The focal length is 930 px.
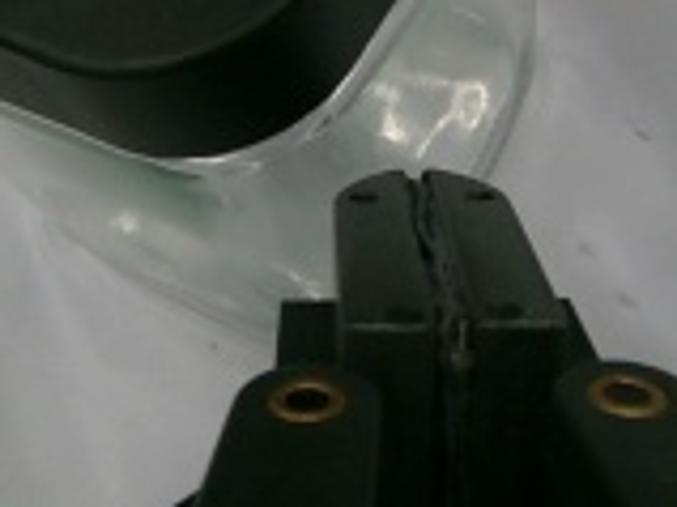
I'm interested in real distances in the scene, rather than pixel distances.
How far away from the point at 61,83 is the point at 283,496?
0.05 m

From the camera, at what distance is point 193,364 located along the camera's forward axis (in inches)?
6.09

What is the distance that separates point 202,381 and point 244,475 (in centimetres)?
9.2

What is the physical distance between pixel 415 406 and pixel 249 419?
16 mm

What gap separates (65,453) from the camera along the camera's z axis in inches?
6.02

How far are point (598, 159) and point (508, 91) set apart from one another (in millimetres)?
20

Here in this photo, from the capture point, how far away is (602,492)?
0.06m

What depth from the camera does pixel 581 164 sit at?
0.514 ft

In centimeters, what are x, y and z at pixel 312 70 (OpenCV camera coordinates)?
(-0.3, -1.8, 9.1)

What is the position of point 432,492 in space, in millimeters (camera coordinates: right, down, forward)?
(8, 20, 81)

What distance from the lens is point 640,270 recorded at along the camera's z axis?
0.15 meters

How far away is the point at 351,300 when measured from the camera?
3.21 inches

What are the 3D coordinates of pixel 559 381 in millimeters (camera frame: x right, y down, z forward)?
(17, 10, 74)

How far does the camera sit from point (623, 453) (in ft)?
0.21

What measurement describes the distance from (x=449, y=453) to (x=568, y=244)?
0.08 meters

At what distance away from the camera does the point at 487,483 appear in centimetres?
7.9

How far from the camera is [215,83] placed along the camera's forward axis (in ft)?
0.28
